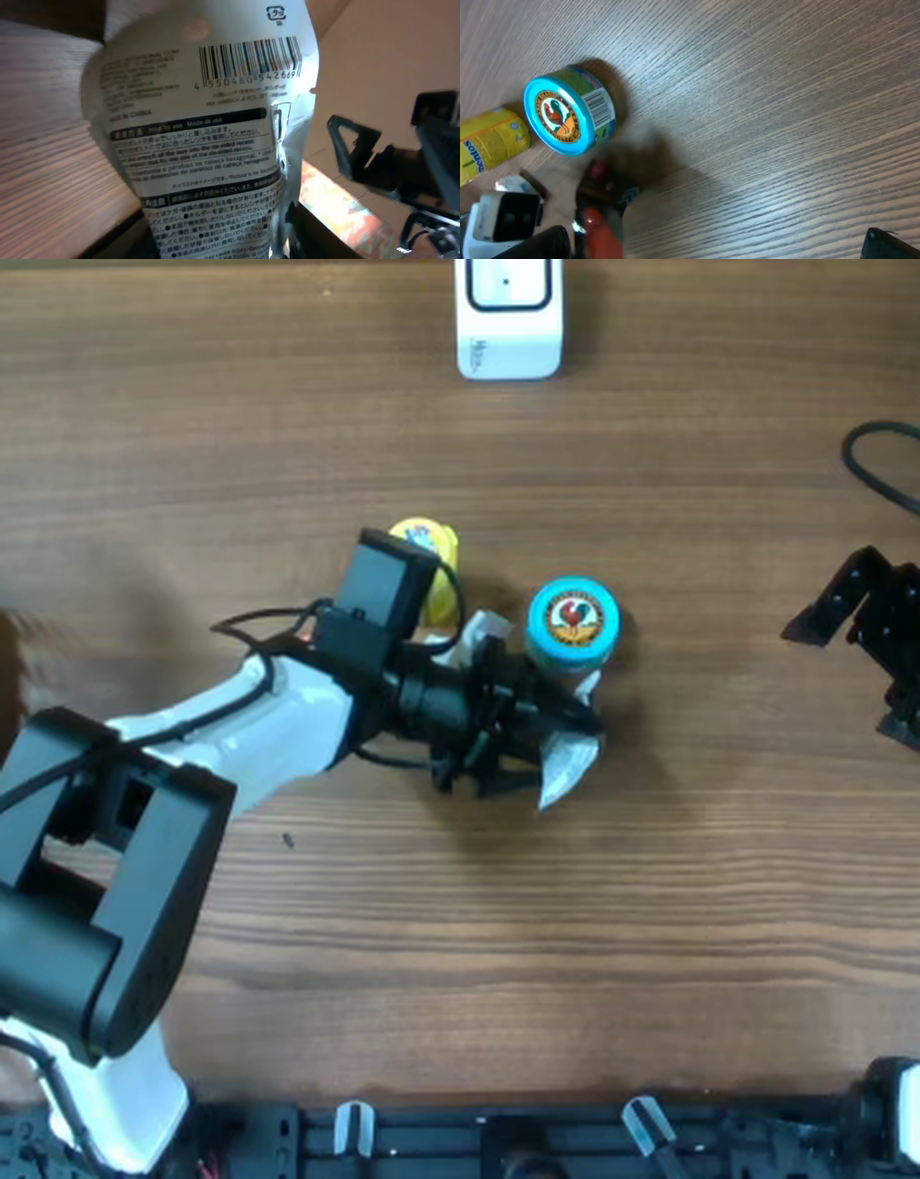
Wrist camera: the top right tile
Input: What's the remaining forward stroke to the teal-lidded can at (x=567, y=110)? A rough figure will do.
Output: 6 inches.
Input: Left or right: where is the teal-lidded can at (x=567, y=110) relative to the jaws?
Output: Left.
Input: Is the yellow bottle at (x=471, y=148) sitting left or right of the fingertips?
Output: Left.
